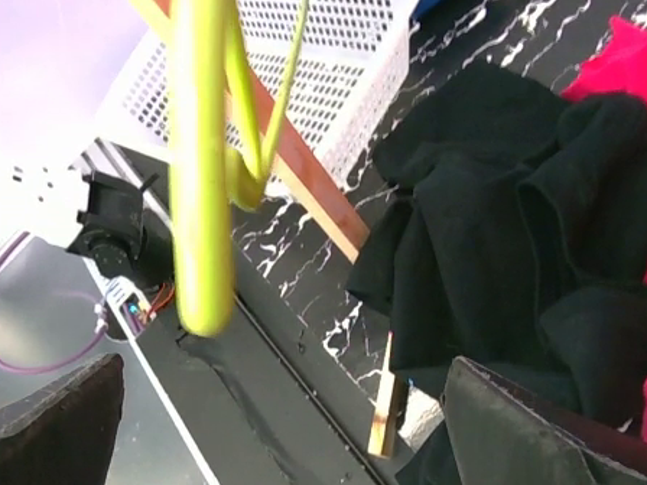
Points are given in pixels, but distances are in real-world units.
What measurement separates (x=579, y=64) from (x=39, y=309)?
704 millimetres

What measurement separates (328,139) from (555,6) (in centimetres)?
29.2

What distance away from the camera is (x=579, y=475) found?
0.079 metres

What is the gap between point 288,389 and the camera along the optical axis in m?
0.533

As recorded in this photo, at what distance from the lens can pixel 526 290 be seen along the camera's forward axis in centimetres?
37.0

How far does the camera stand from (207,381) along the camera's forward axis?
57.1 centimetres

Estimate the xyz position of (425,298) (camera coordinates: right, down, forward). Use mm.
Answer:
(66, 37, 374)

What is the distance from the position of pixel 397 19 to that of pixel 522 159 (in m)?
0.197

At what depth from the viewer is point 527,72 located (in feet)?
1.933

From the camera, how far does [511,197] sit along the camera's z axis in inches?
14.53

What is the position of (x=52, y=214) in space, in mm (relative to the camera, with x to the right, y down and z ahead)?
(-254, -27, 516)

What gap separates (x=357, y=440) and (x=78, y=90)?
2.085 feet

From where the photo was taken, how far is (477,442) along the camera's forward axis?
119 millimetres

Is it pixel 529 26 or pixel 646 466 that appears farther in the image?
pixel 529 26

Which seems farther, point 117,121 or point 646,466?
point 117,121

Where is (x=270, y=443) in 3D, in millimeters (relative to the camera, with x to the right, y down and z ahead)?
(-49, 188, 512)

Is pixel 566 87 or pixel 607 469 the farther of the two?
pixel 566 87

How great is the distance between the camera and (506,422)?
104mm

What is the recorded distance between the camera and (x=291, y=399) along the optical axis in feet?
1.730

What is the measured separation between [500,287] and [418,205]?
0.076 metres

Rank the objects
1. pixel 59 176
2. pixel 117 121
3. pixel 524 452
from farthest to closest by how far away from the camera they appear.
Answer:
1. pixel 117 121
2. pixel 59 176
3. pixel 524 452

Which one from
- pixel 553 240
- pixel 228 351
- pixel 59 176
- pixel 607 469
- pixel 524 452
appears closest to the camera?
pixel 607 469

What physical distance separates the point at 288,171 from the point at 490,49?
0.389 metres
